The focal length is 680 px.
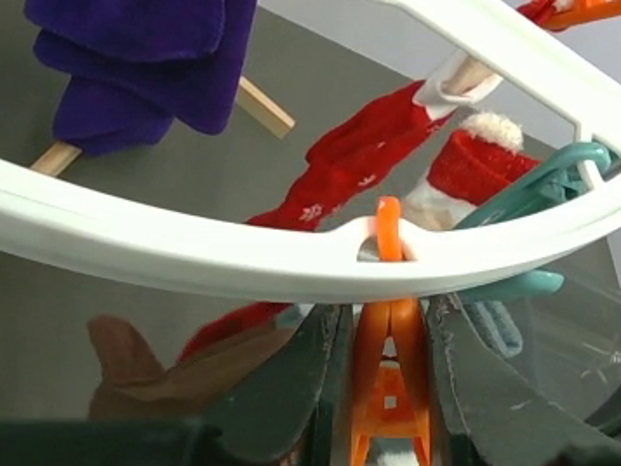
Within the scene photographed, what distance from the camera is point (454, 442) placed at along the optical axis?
6.8cm

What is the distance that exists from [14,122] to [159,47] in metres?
0.208

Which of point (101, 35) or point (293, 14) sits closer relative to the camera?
point (101, 35)

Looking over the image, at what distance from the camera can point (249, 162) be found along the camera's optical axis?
68.4cm

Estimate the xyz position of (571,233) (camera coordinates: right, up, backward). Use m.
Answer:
(0.051, 0.000, -0.127)

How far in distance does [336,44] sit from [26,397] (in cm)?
55.8

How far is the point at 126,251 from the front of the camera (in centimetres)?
9.3

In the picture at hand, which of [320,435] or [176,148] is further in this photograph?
[176,148]

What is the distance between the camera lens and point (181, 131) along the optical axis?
0.653m

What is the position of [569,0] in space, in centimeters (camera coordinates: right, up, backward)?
(9.8, 8.8, -24.5)

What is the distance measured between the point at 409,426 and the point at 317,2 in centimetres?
74.5

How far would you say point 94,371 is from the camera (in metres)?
0.516

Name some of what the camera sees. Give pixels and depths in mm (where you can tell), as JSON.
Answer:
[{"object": "orange clip", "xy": [393, 407], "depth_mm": 132}, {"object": "white ring hanger", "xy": [84, 235]}]

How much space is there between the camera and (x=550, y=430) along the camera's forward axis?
0.073 meters

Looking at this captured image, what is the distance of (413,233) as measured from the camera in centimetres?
11.4

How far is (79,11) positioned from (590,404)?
704 mm

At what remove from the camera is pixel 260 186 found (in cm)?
67.8

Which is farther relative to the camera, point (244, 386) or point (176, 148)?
point (176, 148)
